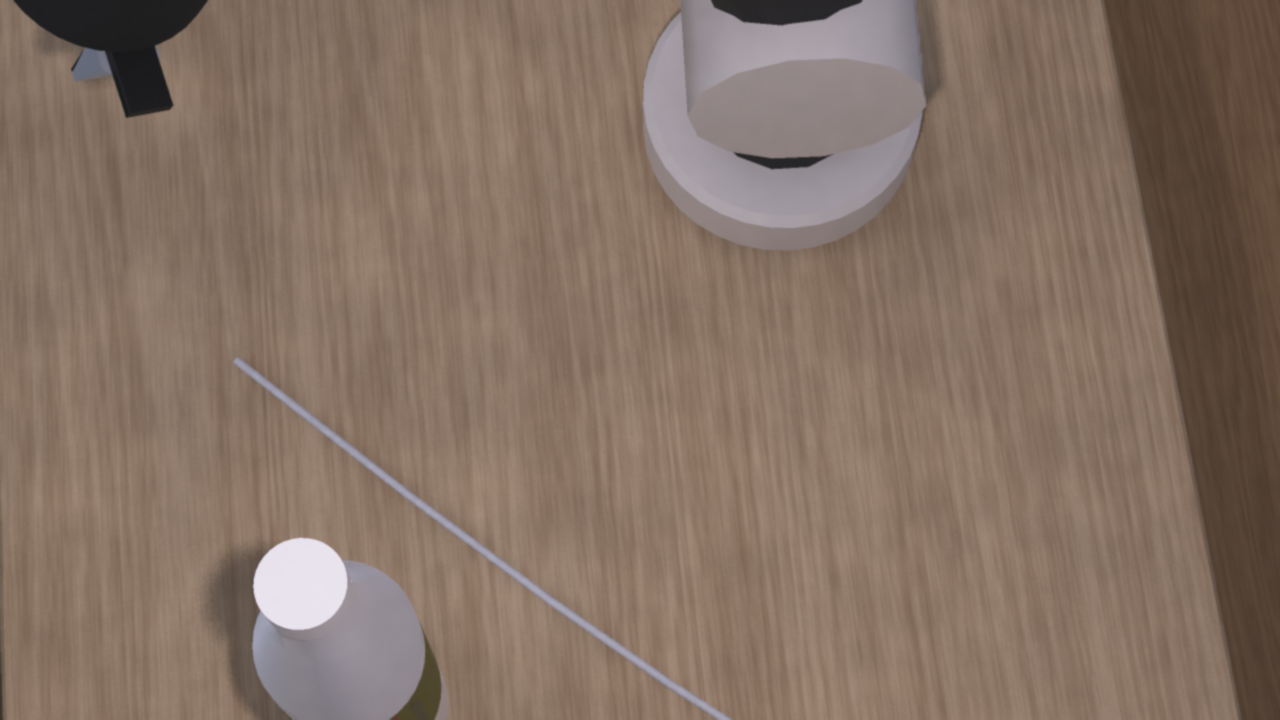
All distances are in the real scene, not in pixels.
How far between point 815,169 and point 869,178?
24 mm

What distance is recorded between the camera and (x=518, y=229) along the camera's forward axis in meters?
1.026

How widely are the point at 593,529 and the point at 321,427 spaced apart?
125mm

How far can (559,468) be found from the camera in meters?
0.991

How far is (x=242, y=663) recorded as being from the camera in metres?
0.964

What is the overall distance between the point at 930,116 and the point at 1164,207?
77.1 cm

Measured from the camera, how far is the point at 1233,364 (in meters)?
1.725

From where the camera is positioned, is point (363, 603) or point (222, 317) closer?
point (363, 603)

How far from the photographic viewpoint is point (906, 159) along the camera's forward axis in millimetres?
1003

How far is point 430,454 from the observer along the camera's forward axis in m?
0.993

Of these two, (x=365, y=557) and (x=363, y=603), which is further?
(x=365, y=557)

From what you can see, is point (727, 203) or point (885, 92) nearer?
point (885, 92)

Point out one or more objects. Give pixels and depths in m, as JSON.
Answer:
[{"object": "bottle", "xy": [341, 640], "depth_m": 0.768}]

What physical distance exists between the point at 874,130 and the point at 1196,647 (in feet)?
0.846

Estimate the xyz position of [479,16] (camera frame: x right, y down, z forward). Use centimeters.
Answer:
(-7.4, -15.8, 105.9)

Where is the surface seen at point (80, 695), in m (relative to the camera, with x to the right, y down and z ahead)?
(-0.233, 0.140, 0.960)

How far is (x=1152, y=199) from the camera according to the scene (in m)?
1.767

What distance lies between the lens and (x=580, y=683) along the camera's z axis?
0.962 metres
